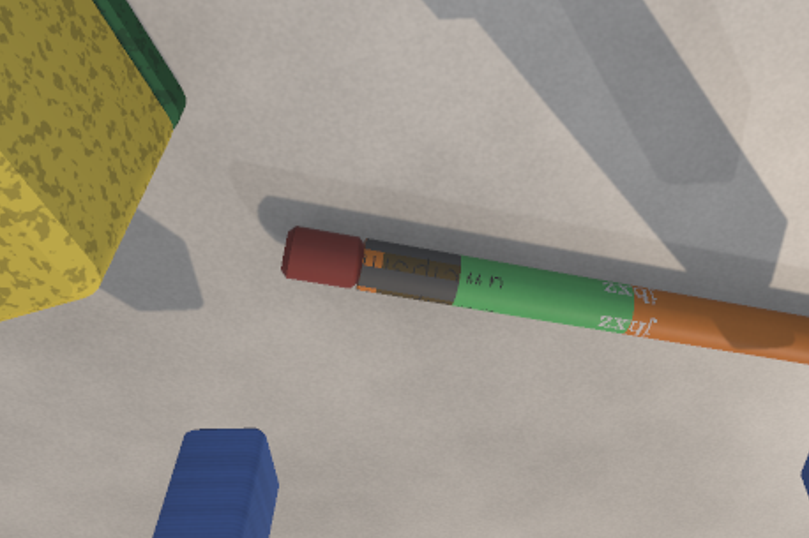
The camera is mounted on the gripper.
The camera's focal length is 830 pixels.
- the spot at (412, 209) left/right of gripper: left
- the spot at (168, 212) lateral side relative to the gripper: left
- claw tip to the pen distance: 0.9 inches
